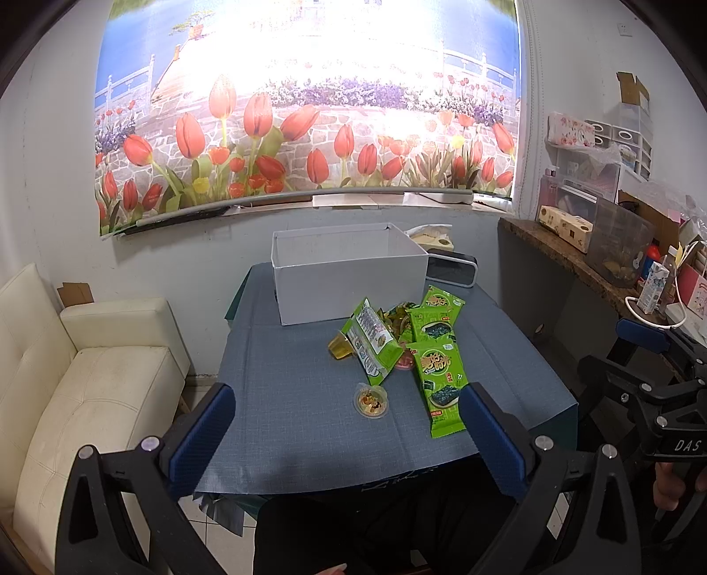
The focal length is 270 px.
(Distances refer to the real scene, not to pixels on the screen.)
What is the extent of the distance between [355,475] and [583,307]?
1.488 meters

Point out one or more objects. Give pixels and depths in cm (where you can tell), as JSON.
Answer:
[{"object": "table", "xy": [287, 398], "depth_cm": 36.8}, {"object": "cream sofa", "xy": [89, 380]}]

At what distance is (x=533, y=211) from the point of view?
85.5cm

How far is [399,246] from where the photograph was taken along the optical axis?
0.621 meters

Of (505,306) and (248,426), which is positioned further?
(505,306)

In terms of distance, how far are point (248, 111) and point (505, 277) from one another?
1.107 m

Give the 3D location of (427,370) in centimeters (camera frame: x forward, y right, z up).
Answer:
(37.2, 11.3, -9.3)

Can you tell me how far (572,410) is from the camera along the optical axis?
0.329 meters

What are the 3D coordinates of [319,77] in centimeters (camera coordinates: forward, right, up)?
(53.4, -8.0, 60.8)

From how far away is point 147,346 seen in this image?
79.8cm

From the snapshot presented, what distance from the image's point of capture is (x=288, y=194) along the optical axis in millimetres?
706

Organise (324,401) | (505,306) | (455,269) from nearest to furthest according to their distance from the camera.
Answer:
(324,401), (455,269), (505,306)

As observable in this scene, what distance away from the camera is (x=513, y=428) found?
0.237 ft

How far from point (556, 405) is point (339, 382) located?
36.4 centimetres

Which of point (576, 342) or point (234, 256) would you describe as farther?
point (576, 342)

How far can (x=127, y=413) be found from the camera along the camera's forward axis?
554 millimetres

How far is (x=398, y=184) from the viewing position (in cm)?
77.4

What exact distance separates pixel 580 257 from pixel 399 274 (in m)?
0.601
